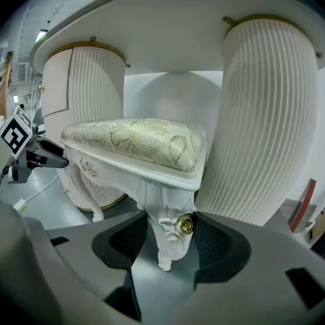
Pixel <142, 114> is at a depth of 659 mm.
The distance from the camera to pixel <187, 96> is 506 mm.
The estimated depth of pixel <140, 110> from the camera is 648 mm.
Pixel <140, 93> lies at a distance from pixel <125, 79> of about 180 mm.
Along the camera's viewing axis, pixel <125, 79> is 580 mm out.
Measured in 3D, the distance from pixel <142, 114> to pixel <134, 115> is 64 mm.
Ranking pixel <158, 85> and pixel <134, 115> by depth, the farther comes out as pixel <134, 115>.
